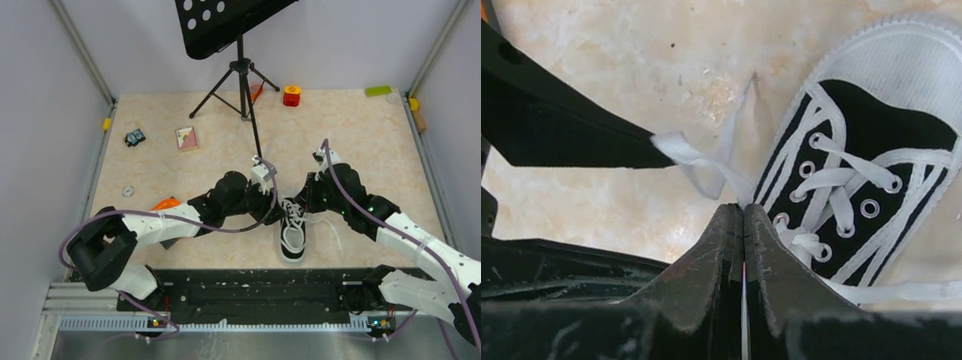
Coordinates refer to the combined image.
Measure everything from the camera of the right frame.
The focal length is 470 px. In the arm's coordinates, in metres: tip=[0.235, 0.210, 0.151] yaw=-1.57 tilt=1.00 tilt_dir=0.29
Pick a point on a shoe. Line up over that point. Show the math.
Shoe: at (888, 130)
Going straight down, the gripper lands at: (811, 202)
Gap right in the picture ~ 0.033 m
Gap up in the picture ~ 0.034 m
Picture right, in the arm's axes = (cos(yaw), sin(yaw)) = (cos(-1.57), sin(-1.57)) = (0.001, -1.000)
Picture up, in the arm's axes = (-sin(yaw), cos(yaw)) = (1.000, 0.001)
Move = gap right * picture right + gap up * picture up = 0.033 * (0.001, -1.000) + 0.034 * (1.000, 0.001) = (0.034, -0.033) m
New position = tip + move = (0.235, 0.210) + (0.034, -0.033) = (0.269, 0.177) m
Distance to move = sqrt(0.034**2 + (-0.033)**2) = 0.047 m
Lined up before the move (within 0.02 m)? 0.047 >= 0.02, so no
